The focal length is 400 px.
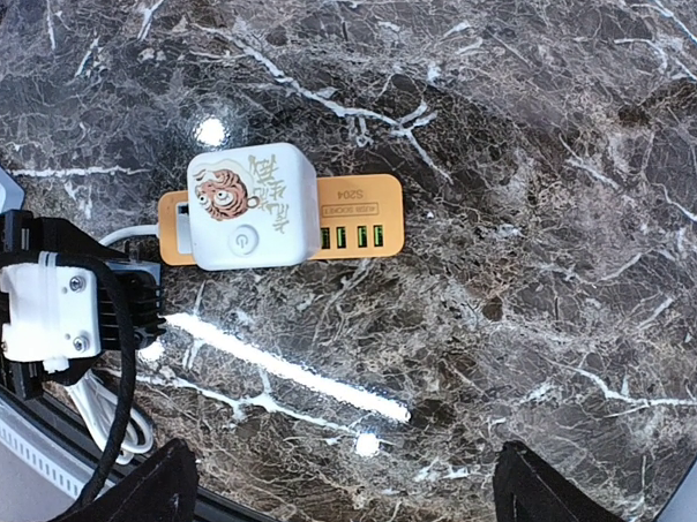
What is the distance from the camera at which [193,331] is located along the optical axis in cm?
27.9

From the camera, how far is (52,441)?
30.5cm

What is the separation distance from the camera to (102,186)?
275 mm

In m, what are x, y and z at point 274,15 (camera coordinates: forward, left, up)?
(0.252, 0.055, 0.182)

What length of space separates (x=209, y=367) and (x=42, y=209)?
214 mm

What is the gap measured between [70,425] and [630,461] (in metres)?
0.531

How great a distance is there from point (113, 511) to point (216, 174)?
14.7 centimetres

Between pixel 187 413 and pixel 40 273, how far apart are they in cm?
19.2

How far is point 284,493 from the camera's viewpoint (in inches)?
11.32

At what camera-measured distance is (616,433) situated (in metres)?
0.261

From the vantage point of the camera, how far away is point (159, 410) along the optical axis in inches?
11.39

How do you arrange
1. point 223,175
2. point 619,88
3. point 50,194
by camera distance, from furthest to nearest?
point 50,194
point 619,88
point 223,175

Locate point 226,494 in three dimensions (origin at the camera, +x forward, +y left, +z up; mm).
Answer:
(292, 106, -204)

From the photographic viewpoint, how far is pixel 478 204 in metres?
0.255

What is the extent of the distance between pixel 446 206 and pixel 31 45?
42.6 centimetres

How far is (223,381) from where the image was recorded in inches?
11.08

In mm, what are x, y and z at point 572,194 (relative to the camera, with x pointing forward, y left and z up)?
(248, -159, 48)

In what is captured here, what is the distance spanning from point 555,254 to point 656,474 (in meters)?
0.257

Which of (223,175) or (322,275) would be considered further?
(322,275)

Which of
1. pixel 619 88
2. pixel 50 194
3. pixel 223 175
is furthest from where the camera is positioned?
pixel 50 194

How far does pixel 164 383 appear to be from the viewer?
0.286m

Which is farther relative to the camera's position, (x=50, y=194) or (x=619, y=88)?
(x=50, y=194)
